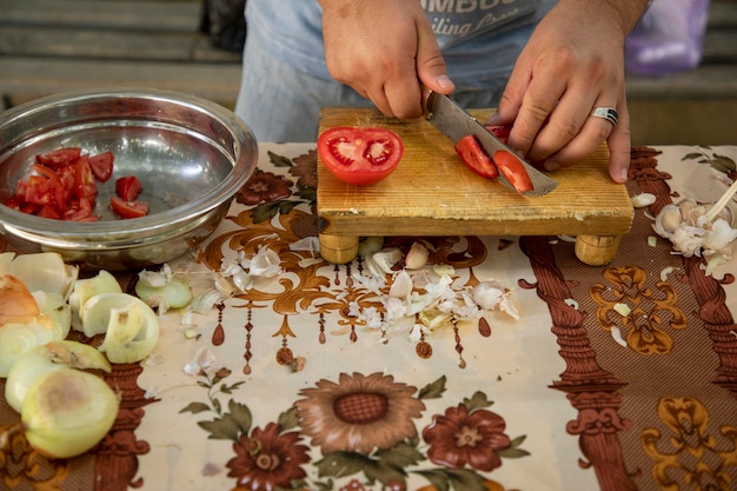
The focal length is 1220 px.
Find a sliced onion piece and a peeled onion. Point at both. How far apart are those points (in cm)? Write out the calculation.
Sliced onion piece: pixel (68, 412), depth ≈ 89.8 cm
Peeled onion: pixel (48, 364), depth ≈ 94.1 cm
Offset across the image ≈ 4.1 cm
Depth offset = 94.1 - 89.8 = 4.3 cm
Straight-line distance = √(offset across the image² + depth offset²) = √(4.1² + 4.3²) = 5.9 cm
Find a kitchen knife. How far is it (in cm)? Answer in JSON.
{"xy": [487, 140], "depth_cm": 107.9}
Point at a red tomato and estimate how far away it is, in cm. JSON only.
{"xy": [360, 153], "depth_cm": 106.3}
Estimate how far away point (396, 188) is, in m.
1.075
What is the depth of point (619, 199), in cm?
107.4
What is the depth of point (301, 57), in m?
1.322
